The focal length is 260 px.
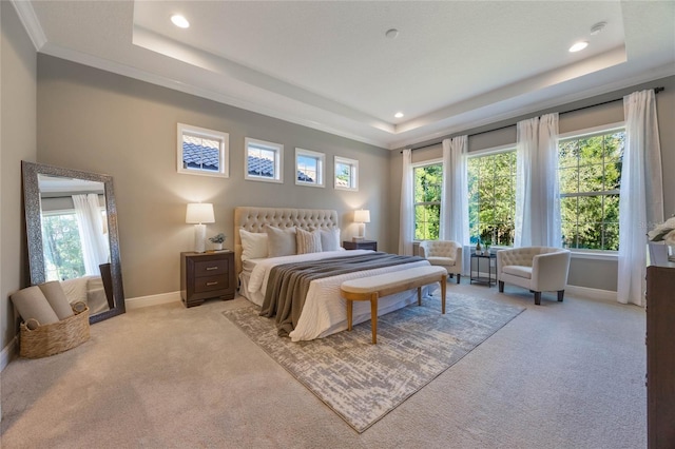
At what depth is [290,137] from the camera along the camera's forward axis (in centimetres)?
486

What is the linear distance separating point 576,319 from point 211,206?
4784 millimetres

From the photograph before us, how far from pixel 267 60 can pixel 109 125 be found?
213 centimetres

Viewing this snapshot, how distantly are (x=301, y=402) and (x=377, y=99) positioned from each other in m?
4.49

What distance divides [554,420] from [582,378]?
66cm

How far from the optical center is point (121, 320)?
2.96 meters

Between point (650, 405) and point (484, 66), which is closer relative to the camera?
point (650, 405)

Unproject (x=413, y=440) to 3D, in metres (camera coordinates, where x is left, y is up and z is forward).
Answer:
(-0.41, -1.14, 1.38)

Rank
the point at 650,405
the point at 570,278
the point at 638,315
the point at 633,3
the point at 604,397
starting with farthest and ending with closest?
the point at 570,278 > the point at 638,315 > the point at 633,3 > the point at 604,397 > the point at 650,405

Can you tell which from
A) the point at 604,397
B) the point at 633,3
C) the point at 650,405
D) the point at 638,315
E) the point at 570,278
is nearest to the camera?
the point at 650,405

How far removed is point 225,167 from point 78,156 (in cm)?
165

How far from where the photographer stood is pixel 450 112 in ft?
15.7

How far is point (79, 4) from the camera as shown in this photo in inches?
91.3

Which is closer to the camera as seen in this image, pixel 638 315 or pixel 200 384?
pixel 200 384

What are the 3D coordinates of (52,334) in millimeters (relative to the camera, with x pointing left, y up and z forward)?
(2397, -926, 2191)

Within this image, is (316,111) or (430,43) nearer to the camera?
(430,43)

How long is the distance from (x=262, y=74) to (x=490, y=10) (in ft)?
9.42

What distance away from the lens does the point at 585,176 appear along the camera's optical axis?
4.06 m

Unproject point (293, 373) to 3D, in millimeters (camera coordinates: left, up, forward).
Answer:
(331, -1128, 1972)

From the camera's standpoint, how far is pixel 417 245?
610 cm

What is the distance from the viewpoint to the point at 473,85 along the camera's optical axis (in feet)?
13.4

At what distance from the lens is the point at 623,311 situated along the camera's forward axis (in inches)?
128

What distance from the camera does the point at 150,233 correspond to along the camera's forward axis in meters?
3.50
